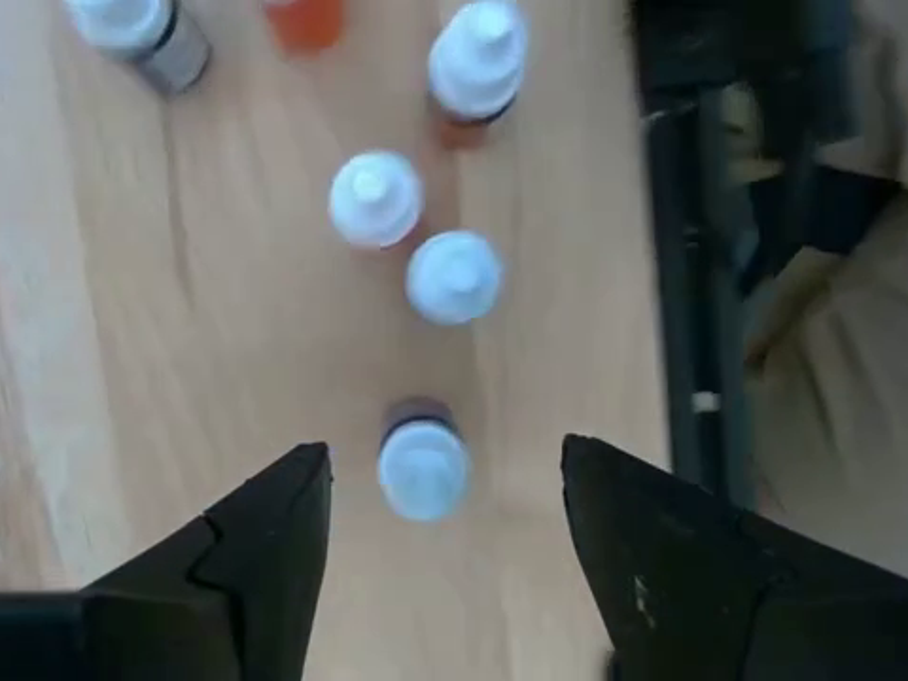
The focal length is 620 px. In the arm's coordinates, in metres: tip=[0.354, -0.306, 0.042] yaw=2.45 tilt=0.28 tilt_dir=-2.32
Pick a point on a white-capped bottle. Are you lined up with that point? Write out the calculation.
White-capped bottle: at (422, 466)
Going straight down, the gripper lands at: (439, 448)
Error right in the image ≈ -0.003 m
Error up in the image ≈ -0.003 m
Image right, in the arm's axes = (cos(yaw), sin(yaw)) = (cos(2.45), sin(2.45)) = (-0.770, 0.638)
Image up, in the arm's axes = (-sin(yaw), cos(yaw)) = (-0.638, -0.770)
Move = error right × image right + error up × image up = -0.003 × (-0.770, 0.638) + (-0.003) × (-0.638, -0.770) = (0.004, 0.000) m
Goal = tip + move = (0.354, -0.306) + (0.004, 0.000) = (0.358, -0.306) m
Length of the move = √(0.004² + 0.000²) = 0.004 m
Lined up (within 0.02 m)? 0.004 < 0.02, so yes
